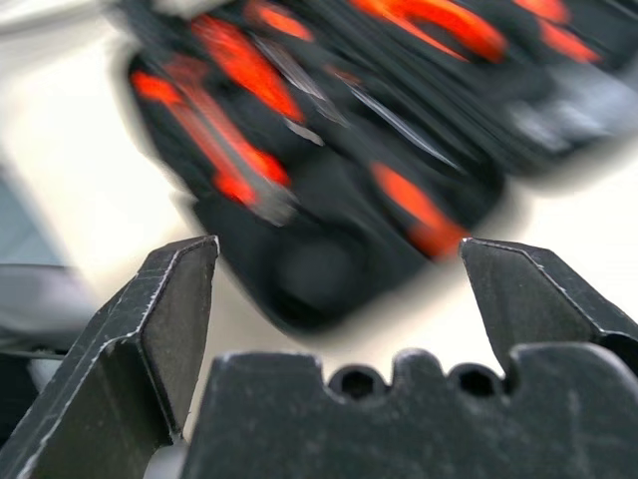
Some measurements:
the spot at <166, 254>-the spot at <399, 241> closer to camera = The spot at <166, 254>
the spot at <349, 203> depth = 18.6 cm
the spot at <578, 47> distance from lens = 21.2 cm
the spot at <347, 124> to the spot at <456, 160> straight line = 5.8 cm
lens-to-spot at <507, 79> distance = 20.7 cm
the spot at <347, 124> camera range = 20.6 cm
